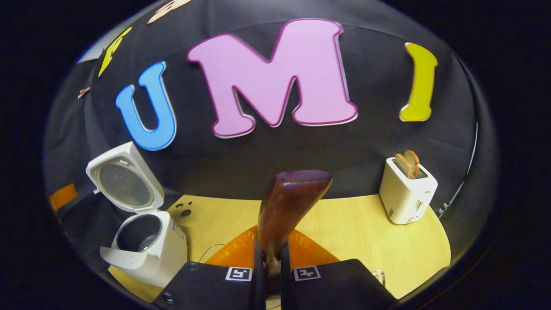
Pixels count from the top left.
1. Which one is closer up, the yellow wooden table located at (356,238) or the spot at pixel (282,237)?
spot at pixel (282,237)
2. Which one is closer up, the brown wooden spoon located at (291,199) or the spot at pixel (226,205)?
brown wooden spoon located at (291,199)
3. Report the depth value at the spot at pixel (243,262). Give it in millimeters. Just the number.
67
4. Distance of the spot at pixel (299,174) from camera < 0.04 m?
Nope.
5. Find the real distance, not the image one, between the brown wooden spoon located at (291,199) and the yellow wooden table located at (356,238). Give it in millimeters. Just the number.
418
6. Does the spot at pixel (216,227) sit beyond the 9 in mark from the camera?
Yep.
